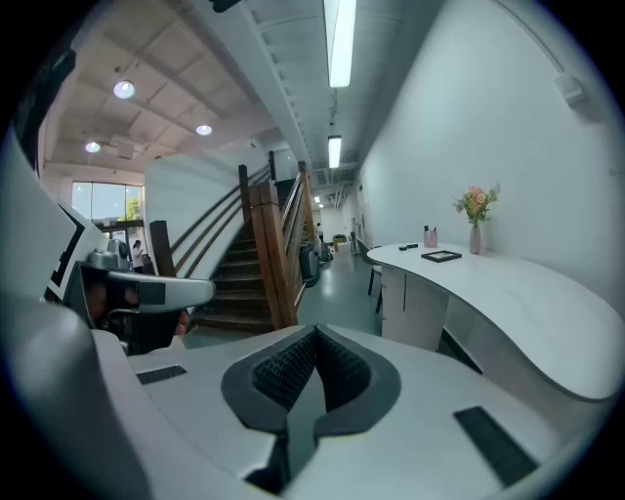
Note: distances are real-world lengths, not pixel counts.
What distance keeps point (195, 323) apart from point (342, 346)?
229.1 centimetres

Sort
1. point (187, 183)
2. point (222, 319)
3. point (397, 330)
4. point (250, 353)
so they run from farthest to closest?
point (187, 183)
point (222, 319)
point (397, 330)
point (250, 353)

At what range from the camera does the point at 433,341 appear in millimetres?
680

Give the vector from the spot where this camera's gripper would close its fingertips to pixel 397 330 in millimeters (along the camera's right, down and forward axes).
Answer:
(495, 429, 651)

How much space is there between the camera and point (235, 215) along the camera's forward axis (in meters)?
2.922

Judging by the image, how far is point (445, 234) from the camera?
880 mm

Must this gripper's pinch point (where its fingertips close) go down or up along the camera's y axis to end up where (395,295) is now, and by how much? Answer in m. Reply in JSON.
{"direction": "down", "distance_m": 0.194}

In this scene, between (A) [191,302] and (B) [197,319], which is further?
(B) [197,319]

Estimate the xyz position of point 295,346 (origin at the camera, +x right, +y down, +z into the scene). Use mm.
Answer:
(-13, 59, 81)

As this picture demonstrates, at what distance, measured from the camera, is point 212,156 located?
2237 millimetres

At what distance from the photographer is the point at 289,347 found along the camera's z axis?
7.6cm

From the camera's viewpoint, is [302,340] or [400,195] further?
[400,195]

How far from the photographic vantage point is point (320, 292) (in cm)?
229.9

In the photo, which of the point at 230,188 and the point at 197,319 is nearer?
the point at 197,319

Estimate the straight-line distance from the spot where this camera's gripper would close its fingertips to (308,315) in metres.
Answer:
1.737

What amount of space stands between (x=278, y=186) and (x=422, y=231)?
4.497 metres

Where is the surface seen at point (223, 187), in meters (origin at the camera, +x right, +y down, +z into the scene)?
(-1.883, -1.259, 2.566)

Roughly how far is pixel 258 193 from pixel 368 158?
96.94 inches

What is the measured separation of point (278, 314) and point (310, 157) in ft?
11.327

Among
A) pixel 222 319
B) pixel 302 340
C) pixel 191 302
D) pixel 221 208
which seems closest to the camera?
pixel 302 340

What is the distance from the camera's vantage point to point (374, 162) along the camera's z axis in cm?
219.7

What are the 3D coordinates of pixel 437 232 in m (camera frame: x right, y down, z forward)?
(0.738, -0.106, 0.756)

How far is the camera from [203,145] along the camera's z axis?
198.8cm

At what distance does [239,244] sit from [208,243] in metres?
0.600

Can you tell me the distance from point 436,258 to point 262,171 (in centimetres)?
494.2

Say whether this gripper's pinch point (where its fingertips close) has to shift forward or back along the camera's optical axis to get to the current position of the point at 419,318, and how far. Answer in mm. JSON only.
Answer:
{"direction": "forward", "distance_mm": 558}

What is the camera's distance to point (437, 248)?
745mm
